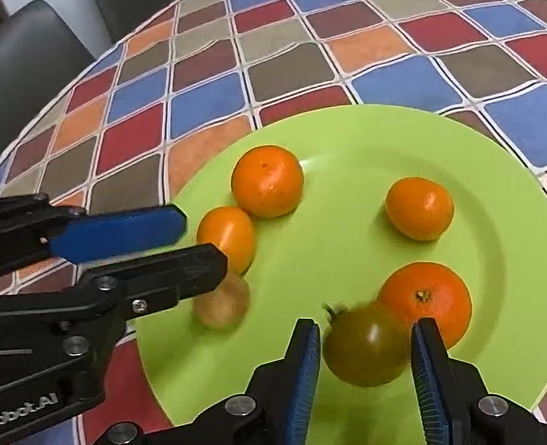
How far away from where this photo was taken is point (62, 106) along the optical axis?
444 mm

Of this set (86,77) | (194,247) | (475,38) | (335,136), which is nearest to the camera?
(194,247)

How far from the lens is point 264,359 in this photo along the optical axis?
0.18 metres

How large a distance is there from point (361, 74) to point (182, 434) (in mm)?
292

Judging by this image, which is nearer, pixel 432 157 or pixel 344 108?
pixel 432 157

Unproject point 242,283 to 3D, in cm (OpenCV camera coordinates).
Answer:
(-1.5, 2.8, 18.9)

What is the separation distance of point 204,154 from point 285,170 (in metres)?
0.10

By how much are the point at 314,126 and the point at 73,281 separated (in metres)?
0.20

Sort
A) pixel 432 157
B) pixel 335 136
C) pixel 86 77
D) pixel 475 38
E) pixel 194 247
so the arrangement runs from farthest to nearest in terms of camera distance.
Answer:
pixel 86 77 → pixel 475 38 → pixel 335 136 → pixel 432 157 → pixel 194 247

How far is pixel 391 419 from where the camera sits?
14.2 centimetres

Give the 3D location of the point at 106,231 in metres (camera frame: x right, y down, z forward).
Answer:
(-0.068, 0.003, 0.153)

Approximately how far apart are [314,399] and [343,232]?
89 millimetres

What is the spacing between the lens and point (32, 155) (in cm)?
39.5

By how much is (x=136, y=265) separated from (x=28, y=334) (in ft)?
0.15

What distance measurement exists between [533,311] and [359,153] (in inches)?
5.30

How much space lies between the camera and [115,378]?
203 millimetres

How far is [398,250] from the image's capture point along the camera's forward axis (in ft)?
0.64

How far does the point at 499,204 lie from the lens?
7.10 inches

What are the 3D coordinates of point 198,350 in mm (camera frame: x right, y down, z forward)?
(-38, 60, 185)

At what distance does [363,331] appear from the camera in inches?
4.24

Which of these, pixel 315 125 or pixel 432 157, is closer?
pixel 432 157

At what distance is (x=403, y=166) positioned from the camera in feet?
0.72

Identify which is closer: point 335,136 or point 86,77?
point 335,136
